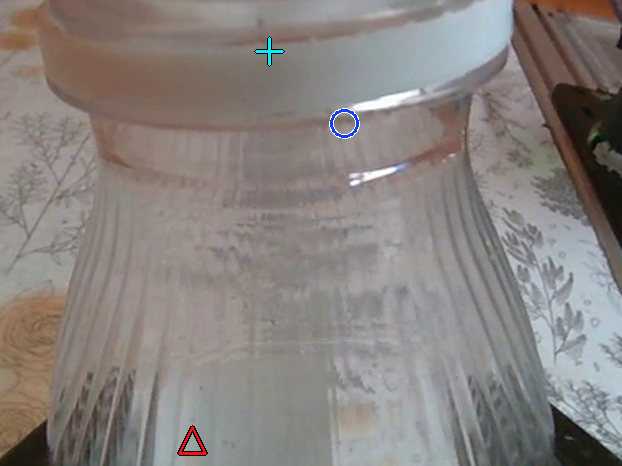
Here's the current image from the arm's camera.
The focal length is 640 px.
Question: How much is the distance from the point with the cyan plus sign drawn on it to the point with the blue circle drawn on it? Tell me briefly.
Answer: Straight line: 0.010 meters.

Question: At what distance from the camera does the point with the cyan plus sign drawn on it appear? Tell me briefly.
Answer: Somewhere near 0.061 meters.

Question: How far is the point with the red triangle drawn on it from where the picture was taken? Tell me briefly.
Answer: Around 0.067 meters.

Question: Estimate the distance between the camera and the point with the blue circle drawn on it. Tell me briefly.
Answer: Estimated at 0.064 meters.

